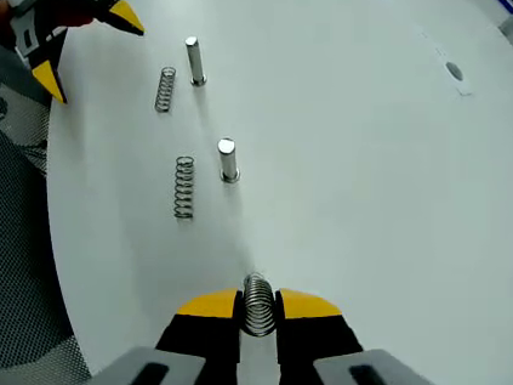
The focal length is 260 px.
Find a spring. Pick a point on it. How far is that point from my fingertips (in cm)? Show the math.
Where the fingertips would meet: pixel (267, 287), depth ≈ 12.5 cm
Spring: pixel (186, 164), depth ≈ 22.4 cm
Ahead = object depth − fingertip depth = 22.4 − 12.5 = 9.9 cm
Right of the fingertips ≈ -7.0 cm
Down from the fingertips ≈ -6.7 cm
Distance = √(ahead² + right² + down²) = √(9.9² + (-7.0)² + (-6.7)²) = 13.9 cm
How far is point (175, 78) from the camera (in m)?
0.262
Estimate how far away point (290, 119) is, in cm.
25.1
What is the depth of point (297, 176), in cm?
23.0
